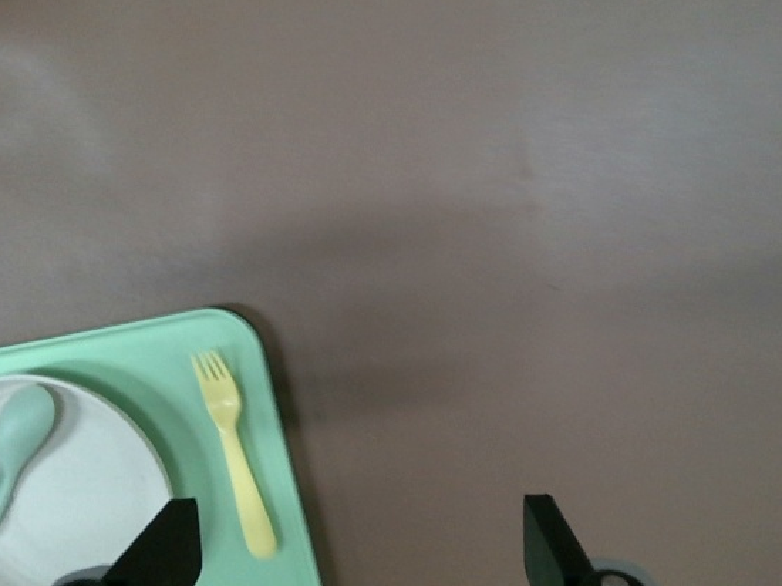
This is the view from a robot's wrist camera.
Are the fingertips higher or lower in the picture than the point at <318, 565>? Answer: higher
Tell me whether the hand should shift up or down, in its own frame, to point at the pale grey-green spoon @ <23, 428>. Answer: down
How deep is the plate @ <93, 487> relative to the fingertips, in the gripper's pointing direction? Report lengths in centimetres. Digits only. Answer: 23.6
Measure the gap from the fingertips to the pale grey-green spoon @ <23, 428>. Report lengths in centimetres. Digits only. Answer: 33.3
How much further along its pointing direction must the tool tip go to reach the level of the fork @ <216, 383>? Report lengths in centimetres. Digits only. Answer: 21.8
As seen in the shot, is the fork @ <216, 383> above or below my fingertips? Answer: above
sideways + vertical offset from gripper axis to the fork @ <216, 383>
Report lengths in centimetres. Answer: left 11.3, down 2.1
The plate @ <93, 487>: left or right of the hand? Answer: left
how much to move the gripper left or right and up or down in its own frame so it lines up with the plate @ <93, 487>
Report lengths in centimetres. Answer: left 21.6, down 10.5
